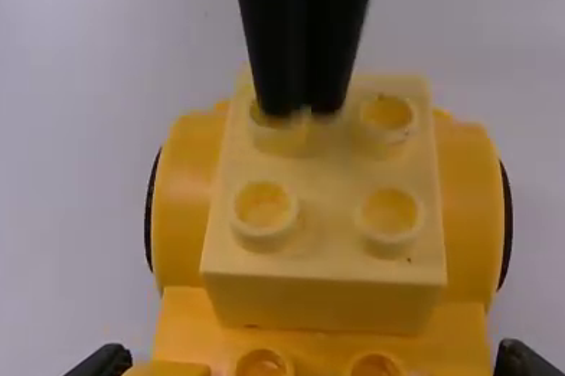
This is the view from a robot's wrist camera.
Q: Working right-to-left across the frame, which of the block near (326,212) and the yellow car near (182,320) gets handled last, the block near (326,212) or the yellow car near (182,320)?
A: The yellow car
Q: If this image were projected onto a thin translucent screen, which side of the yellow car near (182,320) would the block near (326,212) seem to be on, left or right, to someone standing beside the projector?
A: Right
